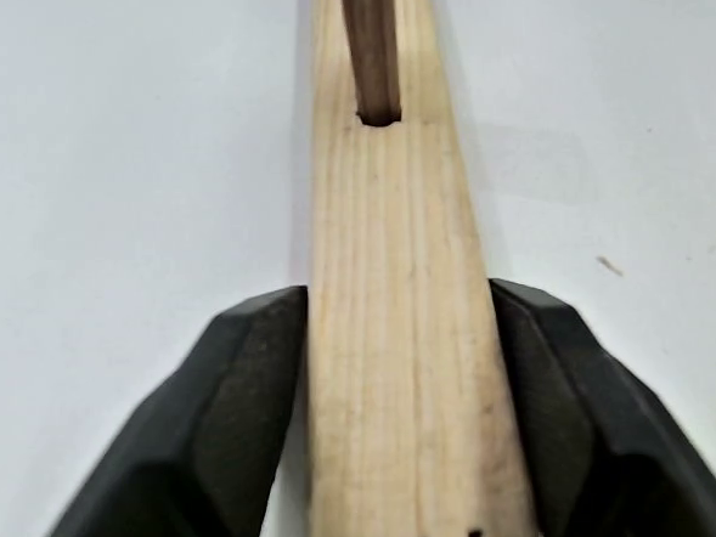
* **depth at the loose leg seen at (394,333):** 7.8 cm
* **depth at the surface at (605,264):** 10.4 cm
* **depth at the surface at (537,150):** 12.0 cm
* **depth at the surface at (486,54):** 13.6 cm
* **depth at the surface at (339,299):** 8.3 cm
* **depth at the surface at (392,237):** 8.7 cm
